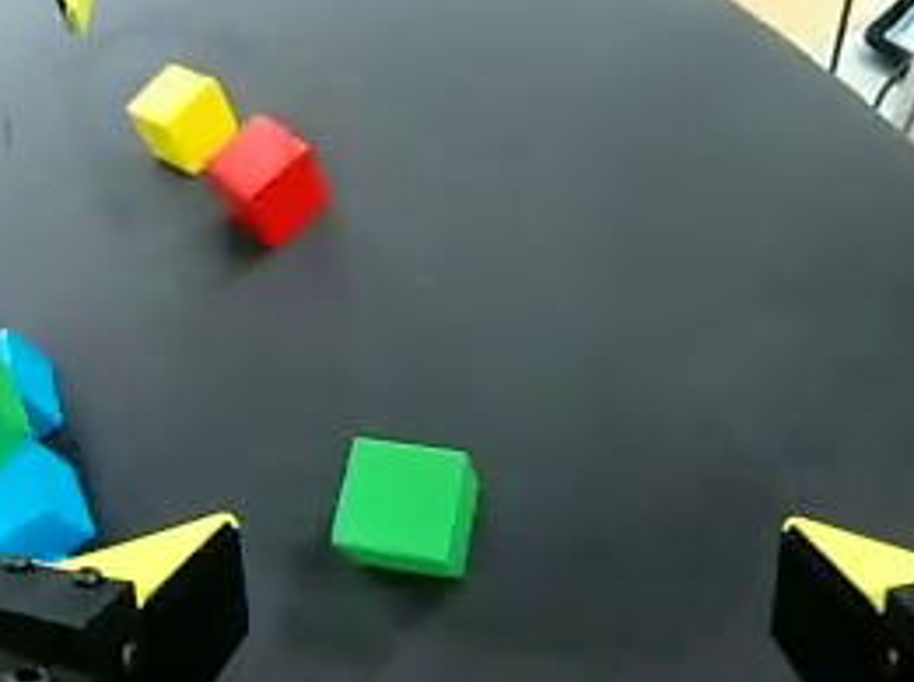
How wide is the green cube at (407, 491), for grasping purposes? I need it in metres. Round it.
Maybe 0.03 metres.

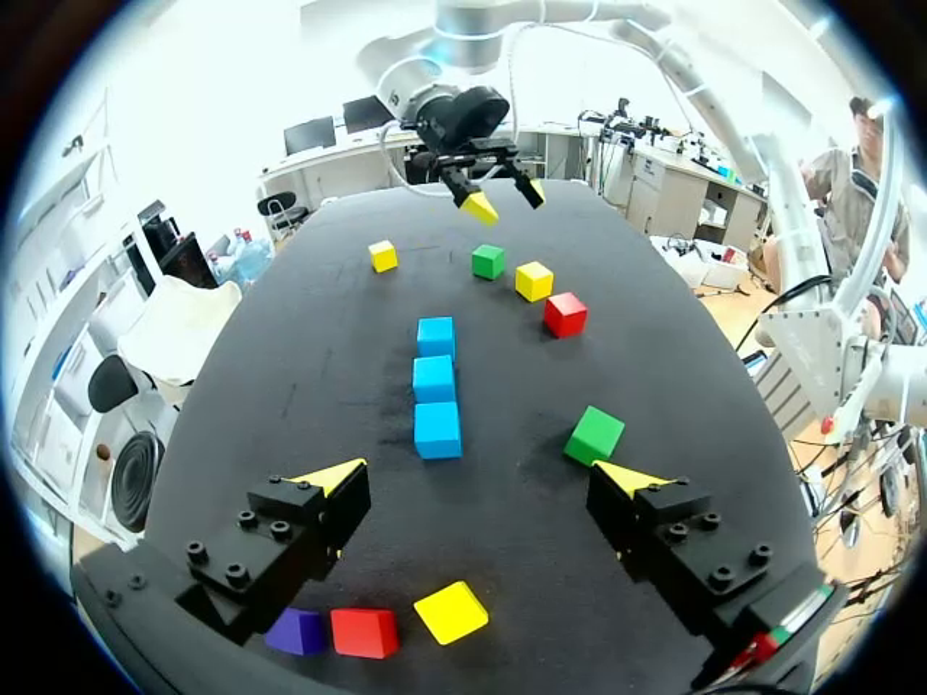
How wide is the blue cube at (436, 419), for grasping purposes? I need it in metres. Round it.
Maybe 0.03 metres.

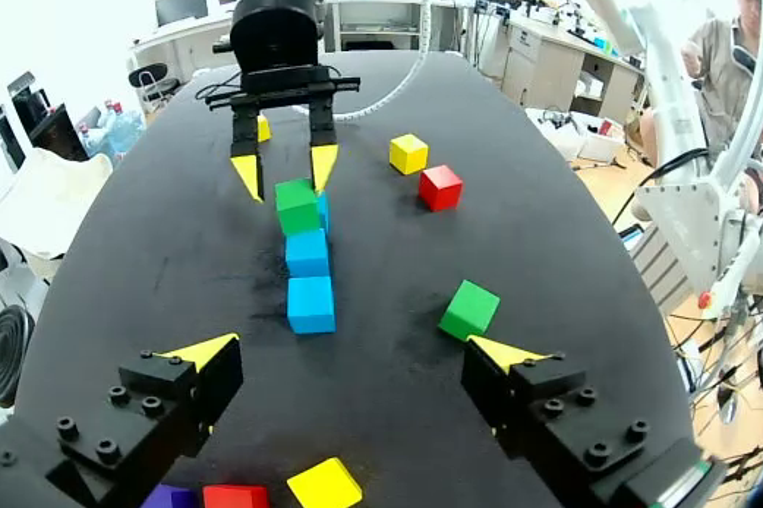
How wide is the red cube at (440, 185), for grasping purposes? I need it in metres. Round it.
Maybe 0.04 metres.

